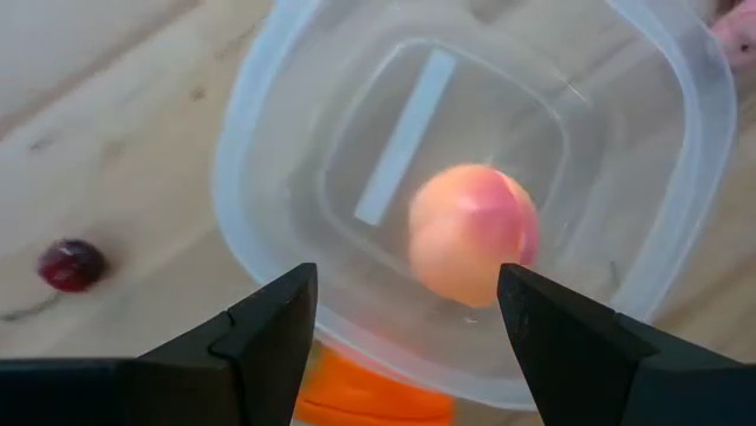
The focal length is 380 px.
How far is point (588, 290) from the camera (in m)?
0.189
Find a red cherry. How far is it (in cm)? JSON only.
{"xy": [72, 265], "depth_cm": 15.9}
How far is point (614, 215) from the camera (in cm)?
19.0
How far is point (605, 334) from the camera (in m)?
0.066
